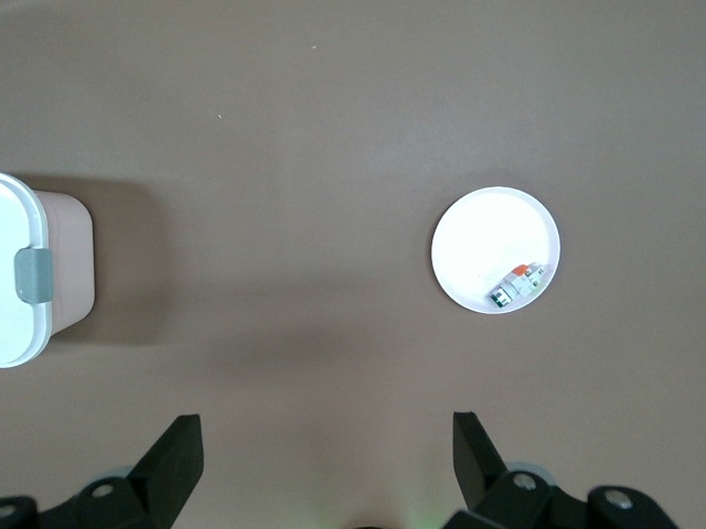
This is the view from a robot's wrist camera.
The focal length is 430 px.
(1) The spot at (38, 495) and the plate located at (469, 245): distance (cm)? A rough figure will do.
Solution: 82 cm
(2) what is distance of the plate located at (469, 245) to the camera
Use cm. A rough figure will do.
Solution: 63 cm
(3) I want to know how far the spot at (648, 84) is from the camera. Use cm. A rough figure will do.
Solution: 60 cm
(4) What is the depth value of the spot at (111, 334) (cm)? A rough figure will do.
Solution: 67 cm
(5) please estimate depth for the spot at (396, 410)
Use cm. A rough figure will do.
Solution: 67 cm
